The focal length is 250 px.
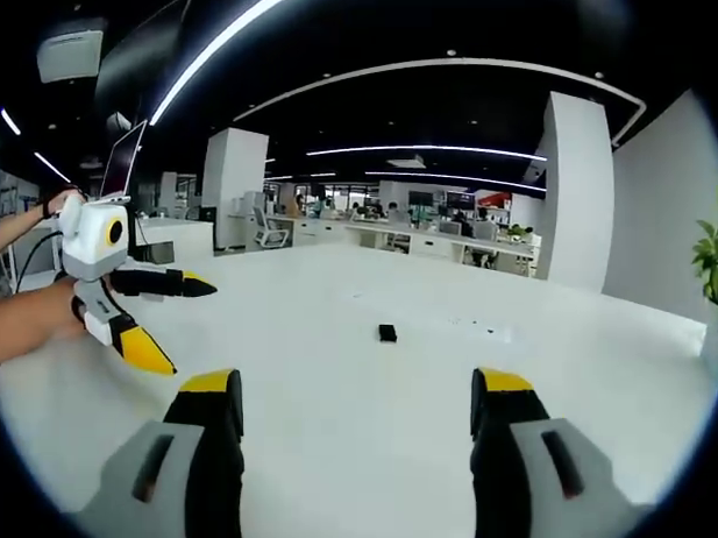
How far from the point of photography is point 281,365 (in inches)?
8.59

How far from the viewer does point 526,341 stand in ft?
0.92

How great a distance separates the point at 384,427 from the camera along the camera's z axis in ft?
0.50

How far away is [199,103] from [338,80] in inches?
93.39

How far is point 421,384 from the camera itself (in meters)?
0.20

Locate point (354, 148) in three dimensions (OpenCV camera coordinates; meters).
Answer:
(-0.093, -2.523, 4.644)

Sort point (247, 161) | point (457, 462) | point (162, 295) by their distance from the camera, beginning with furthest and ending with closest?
point (247, 161) > point (162, 295) > point (457, 462)

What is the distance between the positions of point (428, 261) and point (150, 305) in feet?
2.73

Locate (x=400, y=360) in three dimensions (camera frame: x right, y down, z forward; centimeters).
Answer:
(4.5, 9.8, 24.6)

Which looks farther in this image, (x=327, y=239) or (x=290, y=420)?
(x=327, y=239)

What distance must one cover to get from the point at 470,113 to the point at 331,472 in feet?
13.81

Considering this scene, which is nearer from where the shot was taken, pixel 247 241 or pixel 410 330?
pixel 410 330

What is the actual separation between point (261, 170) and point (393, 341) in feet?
17.00

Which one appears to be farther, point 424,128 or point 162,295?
point 424,128

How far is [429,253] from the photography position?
2.29 meters

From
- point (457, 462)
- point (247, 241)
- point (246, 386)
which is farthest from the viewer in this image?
point (247, 241)

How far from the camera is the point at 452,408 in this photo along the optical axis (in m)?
0.17

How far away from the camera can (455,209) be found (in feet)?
15.22

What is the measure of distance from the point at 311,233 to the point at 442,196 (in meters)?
3.13

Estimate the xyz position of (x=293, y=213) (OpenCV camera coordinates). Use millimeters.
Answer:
(-1066, -905, 3804)

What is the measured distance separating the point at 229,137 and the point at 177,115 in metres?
1.25

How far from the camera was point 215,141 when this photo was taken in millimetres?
3933

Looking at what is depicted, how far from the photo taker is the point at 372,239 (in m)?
3.23
